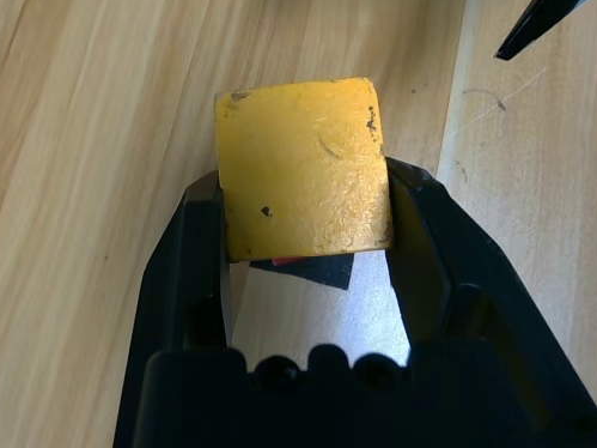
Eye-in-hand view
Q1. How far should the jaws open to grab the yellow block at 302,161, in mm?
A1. Around 38 mm.

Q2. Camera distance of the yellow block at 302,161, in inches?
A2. Around 4.4 in.

